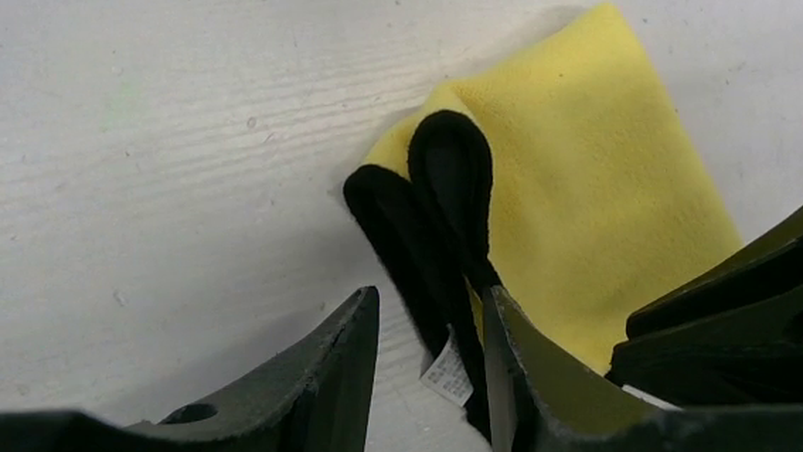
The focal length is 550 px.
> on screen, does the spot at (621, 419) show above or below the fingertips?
below
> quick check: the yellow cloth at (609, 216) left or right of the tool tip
right
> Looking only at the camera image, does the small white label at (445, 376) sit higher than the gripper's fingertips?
nope
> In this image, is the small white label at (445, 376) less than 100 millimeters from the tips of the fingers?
yep
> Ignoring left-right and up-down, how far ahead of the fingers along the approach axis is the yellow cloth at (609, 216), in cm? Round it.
7 centimeters
